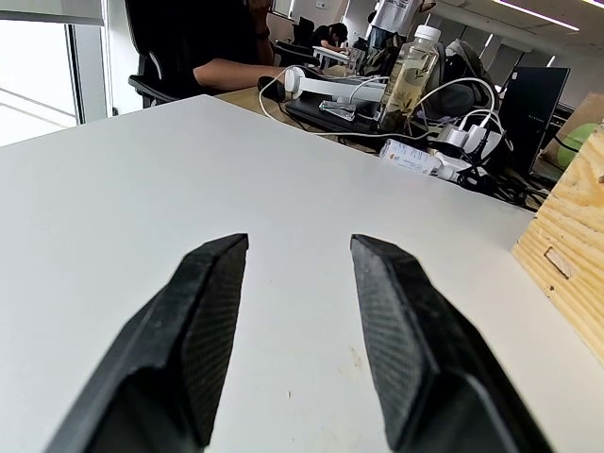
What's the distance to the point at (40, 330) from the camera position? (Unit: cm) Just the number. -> 13.6
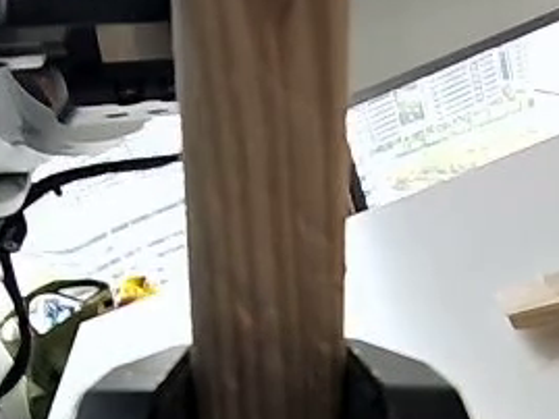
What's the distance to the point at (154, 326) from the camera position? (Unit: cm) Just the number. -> 53.8
